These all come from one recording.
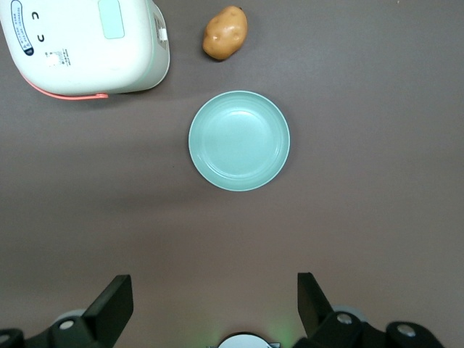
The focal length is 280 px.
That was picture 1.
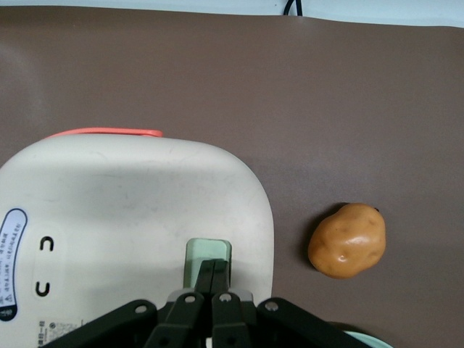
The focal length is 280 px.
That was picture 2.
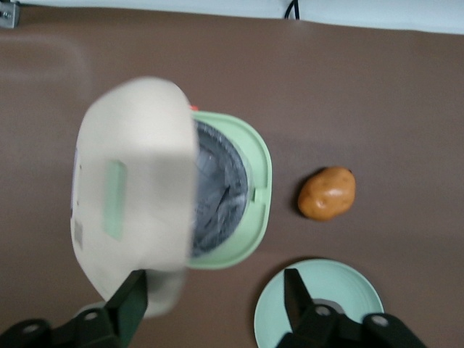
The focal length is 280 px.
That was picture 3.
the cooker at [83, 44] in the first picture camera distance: 13.9 inches
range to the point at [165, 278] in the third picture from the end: 25.5 inches
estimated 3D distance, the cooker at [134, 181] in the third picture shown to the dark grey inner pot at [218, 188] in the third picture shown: 5.3 inches
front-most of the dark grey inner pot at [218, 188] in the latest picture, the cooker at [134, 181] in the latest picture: the cooker
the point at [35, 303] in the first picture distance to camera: 26.1 inches
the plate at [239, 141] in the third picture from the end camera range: 22.1 inches
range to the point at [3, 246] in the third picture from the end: 24.7 inches
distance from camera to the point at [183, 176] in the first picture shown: 23.1 inches
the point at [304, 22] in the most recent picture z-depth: 17.5 inches
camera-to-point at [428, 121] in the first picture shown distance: 22.1 inches
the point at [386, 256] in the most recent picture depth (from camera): 17.4 inches
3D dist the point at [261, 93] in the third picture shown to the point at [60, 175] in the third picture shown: 14.0 inches
